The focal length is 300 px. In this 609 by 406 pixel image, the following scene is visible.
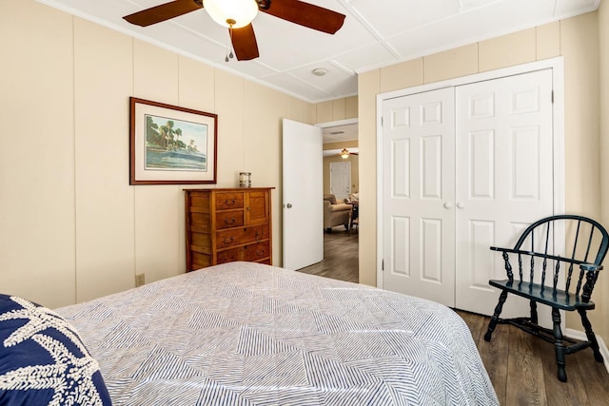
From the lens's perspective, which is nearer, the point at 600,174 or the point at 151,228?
the point at 600,174

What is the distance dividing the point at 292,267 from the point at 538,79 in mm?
3213

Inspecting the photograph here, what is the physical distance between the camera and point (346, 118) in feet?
14.1

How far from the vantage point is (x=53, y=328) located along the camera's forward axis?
60 cm

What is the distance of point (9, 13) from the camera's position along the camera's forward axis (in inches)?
76.9

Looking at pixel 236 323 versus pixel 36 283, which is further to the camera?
pixel 36 283

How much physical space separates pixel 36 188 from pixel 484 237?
3499 mm

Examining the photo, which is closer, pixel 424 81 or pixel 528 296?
pixel 528 296

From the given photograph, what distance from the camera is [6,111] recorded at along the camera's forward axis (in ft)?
6.35

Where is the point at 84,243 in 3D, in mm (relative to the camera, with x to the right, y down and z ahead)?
(-1673, 311, 2295)

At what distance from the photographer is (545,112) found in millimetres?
2381

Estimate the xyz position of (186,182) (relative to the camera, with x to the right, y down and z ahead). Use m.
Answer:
(-1.17, -0.21, 2.97)

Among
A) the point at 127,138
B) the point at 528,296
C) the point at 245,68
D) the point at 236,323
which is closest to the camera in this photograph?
the point at 236,323

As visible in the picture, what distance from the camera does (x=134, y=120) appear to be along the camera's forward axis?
8.39 ft

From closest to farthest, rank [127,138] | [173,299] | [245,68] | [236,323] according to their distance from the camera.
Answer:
[236,323] < [173,299] < [127,138] < [245,68]

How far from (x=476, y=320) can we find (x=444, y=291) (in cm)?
36

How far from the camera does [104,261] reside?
7.91 feet

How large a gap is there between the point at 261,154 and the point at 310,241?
1457 mm

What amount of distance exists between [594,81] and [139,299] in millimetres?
3270

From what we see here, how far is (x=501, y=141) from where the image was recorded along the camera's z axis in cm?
256

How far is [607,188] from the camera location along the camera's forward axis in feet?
6.69

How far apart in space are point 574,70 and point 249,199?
2904 mm

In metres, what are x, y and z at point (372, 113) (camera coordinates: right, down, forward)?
(0.74, -0.97, 3.27)
